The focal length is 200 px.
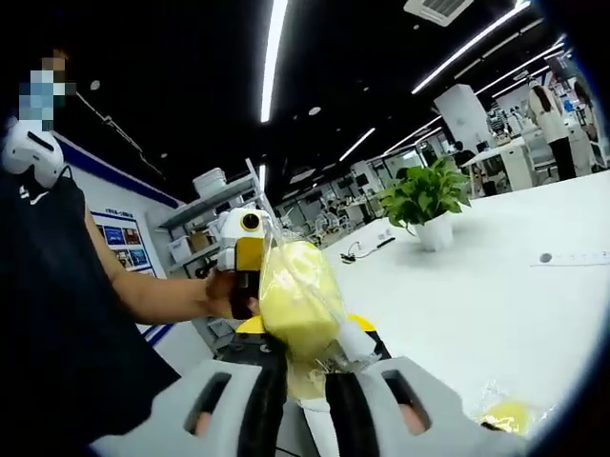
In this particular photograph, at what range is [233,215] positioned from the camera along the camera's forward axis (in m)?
0.260

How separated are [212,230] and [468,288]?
2.271 m

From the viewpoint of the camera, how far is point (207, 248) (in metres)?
1.990

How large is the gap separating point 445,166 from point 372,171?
5.346m

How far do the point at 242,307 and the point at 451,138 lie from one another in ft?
20.520

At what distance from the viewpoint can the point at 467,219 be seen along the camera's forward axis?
2.279ft

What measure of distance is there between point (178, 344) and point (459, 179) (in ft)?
8.109

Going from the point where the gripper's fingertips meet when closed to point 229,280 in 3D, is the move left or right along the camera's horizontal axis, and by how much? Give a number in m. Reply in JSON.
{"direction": "left", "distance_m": 0.113}

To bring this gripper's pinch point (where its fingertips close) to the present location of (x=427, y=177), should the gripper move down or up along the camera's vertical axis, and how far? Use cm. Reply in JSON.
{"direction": "up", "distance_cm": 21.7}

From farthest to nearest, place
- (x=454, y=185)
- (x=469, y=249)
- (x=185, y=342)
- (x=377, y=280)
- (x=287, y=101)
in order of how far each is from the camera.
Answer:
(x=287, y=101) > (x=185, y=342) > (x=377, y=280) > (x=454, y=185) > (x=469, y=249)

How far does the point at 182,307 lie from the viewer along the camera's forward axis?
28.2 centimetres

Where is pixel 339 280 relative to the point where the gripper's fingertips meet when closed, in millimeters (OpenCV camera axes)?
(144, 201, 769)

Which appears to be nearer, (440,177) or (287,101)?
(440,177)

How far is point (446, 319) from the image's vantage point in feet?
1.048

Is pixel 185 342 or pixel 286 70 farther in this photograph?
pixel 286 70

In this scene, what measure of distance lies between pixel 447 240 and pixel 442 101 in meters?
5.667

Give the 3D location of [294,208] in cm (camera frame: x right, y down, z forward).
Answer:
(-33.5, -47.8, 594.8)

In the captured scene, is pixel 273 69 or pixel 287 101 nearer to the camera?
pixel 273 69

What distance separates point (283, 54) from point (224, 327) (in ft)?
11.369

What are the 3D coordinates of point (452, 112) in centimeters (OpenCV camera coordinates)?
(391.2, -301.4, 367.3)

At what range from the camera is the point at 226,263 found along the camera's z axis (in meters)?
0.181

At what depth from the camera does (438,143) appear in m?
4.653

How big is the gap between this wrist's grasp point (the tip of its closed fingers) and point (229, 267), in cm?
10.1

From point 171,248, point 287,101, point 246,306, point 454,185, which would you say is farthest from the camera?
point 287,101

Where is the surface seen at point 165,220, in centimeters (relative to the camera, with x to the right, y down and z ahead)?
(-171.9, -5.7, 201.3)

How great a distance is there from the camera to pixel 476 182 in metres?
2.668

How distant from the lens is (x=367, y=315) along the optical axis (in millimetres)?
516
